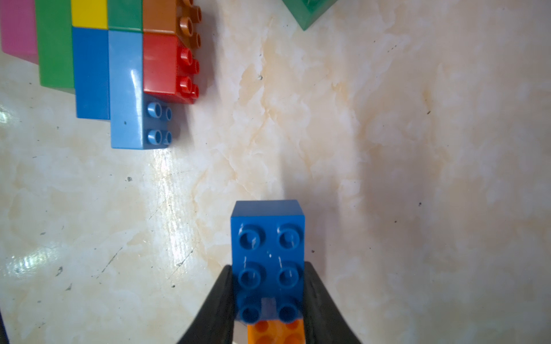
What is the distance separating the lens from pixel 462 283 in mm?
181

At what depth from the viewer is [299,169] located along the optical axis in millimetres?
158

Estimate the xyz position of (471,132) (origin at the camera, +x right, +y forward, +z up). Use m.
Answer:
(0.176, 0.167, 0.028)

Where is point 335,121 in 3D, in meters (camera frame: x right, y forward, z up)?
(0.053, 0.156, 0.034)

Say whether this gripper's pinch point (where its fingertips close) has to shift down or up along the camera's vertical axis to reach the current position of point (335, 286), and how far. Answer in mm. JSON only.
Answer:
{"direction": "down", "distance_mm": 48}

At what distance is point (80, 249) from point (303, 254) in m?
0.175

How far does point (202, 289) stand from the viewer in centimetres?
16.0

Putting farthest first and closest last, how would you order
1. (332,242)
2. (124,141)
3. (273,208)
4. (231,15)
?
(332,242)
(231,15)
(124,141)
(273,208)

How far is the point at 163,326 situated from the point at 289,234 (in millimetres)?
156

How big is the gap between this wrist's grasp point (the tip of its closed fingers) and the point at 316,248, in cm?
8.2

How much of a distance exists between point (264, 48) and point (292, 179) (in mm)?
97

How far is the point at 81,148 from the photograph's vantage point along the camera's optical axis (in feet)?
0.469

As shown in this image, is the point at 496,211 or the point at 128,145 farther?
the point at 496,211

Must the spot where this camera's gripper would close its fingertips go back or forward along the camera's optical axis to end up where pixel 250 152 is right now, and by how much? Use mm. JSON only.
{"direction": "forward", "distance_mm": 58}

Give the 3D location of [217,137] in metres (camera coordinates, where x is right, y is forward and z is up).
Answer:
(-0.040, 0.150, 0.021)

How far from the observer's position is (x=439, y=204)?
0.171 meters

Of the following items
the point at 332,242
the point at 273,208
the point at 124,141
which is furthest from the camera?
the point at 332,242

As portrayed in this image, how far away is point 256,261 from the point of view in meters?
0.084

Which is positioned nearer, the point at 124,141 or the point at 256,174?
the point at 124,141

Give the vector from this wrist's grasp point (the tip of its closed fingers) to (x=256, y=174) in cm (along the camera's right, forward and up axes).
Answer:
(-1.1, 6.0, 4.5)

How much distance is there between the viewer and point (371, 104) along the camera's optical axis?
6.20 inches

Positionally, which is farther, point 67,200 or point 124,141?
point 67,200

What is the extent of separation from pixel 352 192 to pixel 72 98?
0.737 ft

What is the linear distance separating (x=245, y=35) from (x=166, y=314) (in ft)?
0.713

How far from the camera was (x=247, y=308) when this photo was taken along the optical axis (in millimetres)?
83

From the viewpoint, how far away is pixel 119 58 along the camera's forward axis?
0.110 metres

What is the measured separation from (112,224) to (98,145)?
5.7 centimetres
